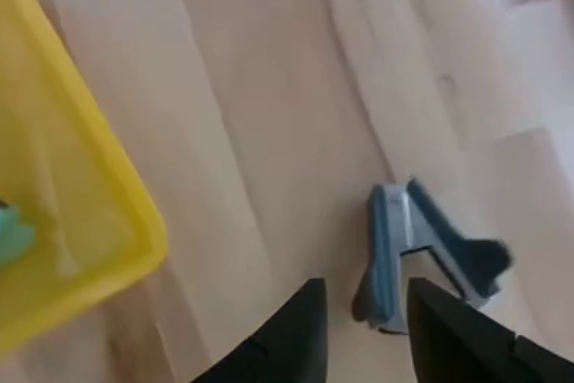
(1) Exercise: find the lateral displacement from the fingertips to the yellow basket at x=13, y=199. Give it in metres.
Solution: left by 0.115
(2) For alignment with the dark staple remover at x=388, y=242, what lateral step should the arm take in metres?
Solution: right by 0.009
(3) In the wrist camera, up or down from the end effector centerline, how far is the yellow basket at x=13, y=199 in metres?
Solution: up by 0.011
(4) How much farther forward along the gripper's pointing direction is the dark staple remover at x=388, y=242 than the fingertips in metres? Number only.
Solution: 0.053
